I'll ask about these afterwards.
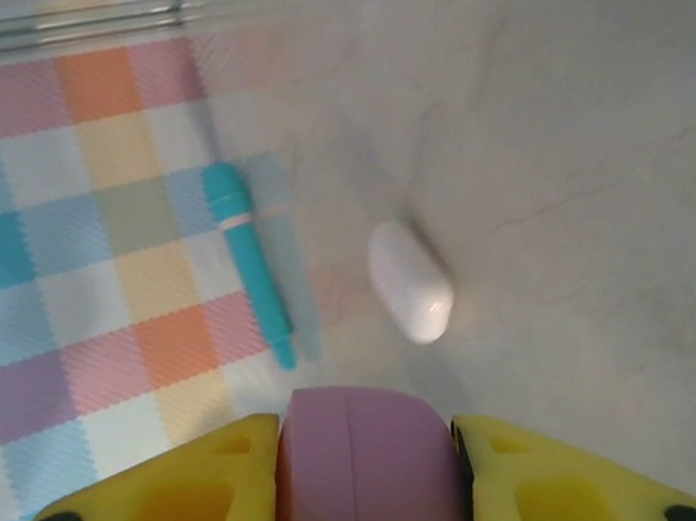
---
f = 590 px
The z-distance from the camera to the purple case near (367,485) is 8 centimeters.
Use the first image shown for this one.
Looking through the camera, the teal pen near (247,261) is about 63 centimeters away.
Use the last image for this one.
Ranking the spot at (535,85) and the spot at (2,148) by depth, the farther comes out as the spot at (2,148).
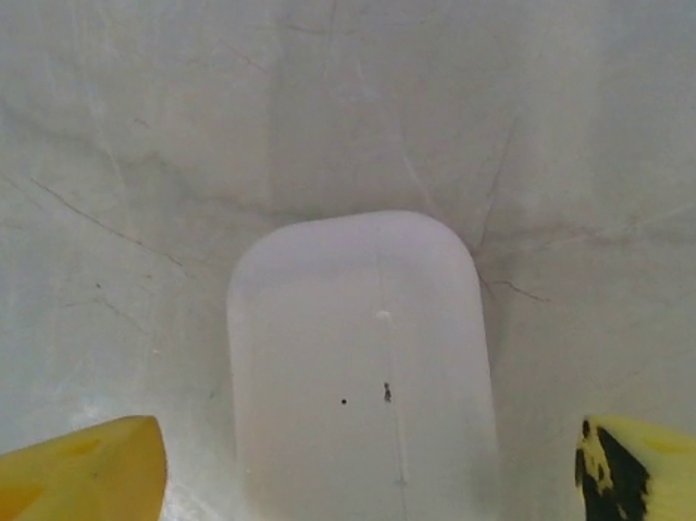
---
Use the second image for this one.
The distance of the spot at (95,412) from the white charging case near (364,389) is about 7 centimeters.
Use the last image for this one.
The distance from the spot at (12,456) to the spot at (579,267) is 9 centimeters.
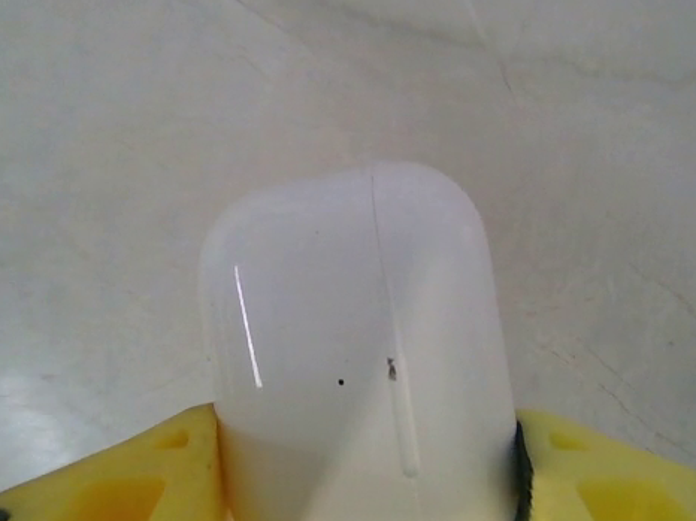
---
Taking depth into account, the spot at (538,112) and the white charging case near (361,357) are 12 centimeters apart.
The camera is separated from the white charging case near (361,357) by 8 centimeters.
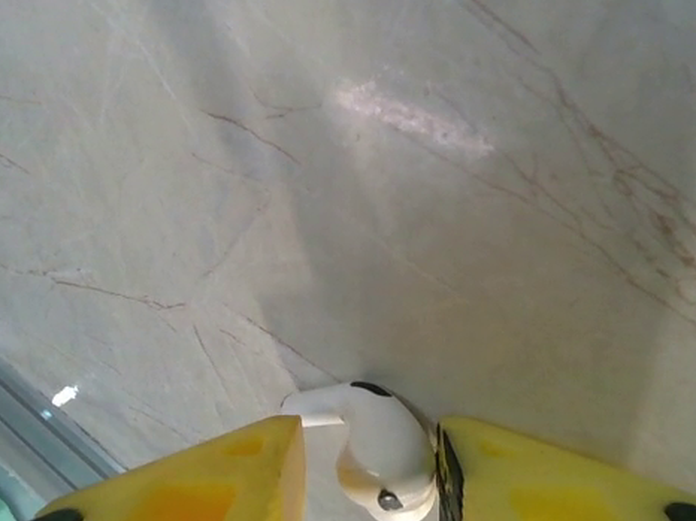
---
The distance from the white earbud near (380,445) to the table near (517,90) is 6 centimeters.
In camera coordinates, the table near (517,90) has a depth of 6 centimeters.
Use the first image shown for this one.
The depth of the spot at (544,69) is 18 centimeters.
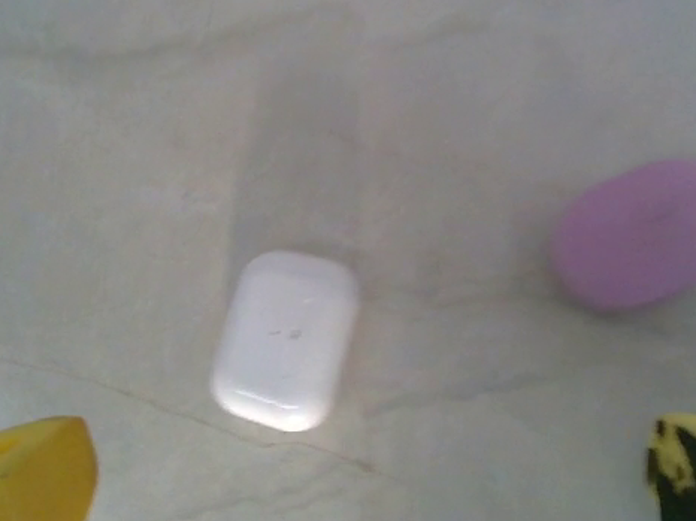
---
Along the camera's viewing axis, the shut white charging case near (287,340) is 20 centimeters out.
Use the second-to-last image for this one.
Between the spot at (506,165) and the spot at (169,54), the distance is 6 centimeters.
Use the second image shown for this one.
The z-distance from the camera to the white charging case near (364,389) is 9 centimeters.
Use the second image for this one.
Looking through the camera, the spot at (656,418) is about 10 centimeters away.
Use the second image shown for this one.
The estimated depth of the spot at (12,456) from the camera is 8 centimeters.
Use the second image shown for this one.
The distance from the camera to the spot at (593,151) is 11 centimeters.
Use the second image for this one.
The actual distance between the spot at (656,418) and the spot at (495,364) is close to 3 centimeters.
